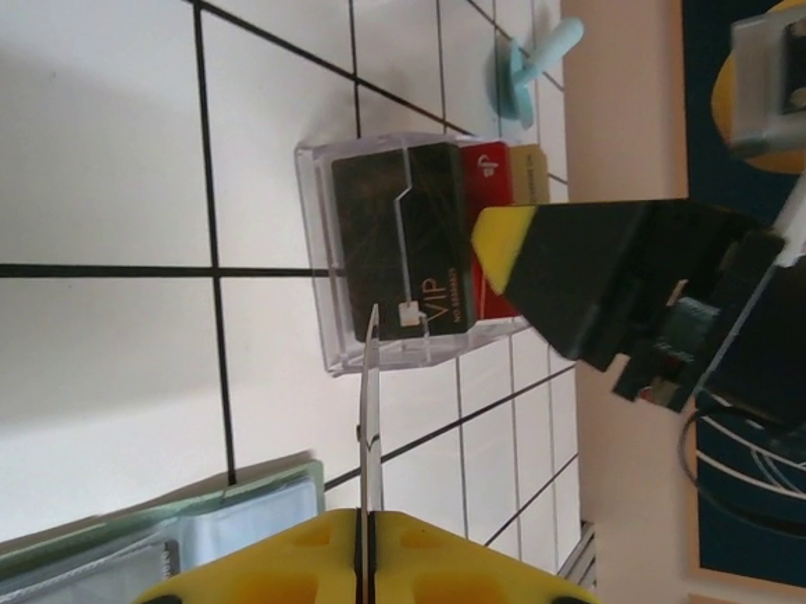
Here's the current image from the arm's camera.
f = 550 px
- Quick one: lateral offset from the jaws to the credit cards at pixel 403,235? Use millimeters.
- right: 18 mm
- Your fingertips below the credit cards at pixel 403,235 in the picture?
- yes
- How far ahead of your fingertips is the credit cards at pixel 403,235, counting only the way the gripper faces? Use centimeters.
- about 17.6 cm
